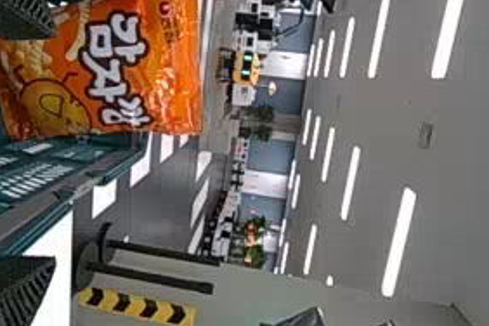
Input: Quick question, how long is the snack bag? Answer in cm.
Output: 22.1 cm
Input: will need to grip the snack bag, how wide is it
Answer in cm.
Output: 13.3 cm
